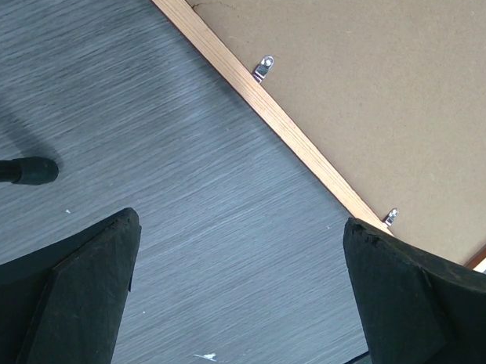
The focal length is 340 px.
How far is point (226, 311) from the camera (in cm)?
30.8
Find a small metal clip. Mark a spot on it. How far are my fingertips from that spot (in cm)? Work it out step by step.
Where the fingertips would meet: at (241, 221), depth ~ 14.9 cm
Small metal clip: at (264, 67), depth ~ 23.8 cm
Forward = object depth - fingertip depth = 23.8 - 14.9 = 8.9 cm
Right of the fingertips ~ 1.4 cm
Down from the fingertips ~ -9.7 cm
Total distance = sqrt(forward**2 + right**2 + down**2) = sqrt(8.9**2 + 1.4**2 + (-9.7)**2) = 13.2 cm
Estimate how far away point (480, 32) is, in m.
0.264
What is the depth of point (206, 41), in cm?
21.9
